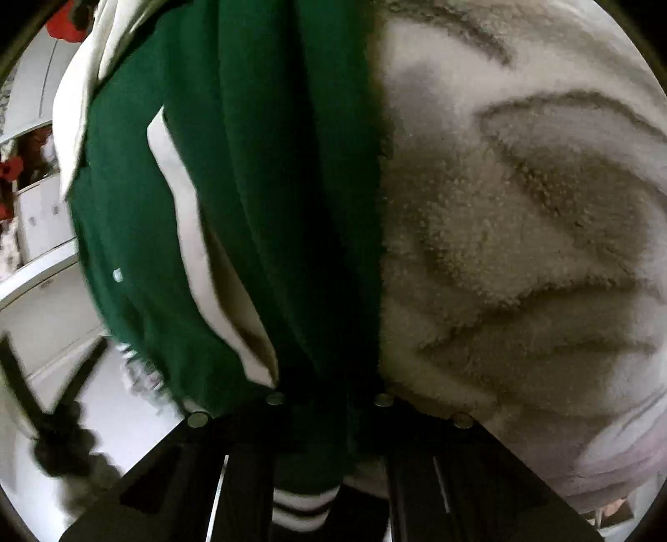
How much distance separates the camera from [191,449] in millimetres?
55

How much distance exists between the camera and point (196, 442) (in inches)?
2.29

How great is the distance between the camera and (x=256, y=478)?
0.165 ft

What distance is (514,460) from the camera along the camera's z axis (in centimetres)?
4.5

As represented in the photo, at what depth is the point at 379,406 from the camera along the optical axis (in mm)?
84
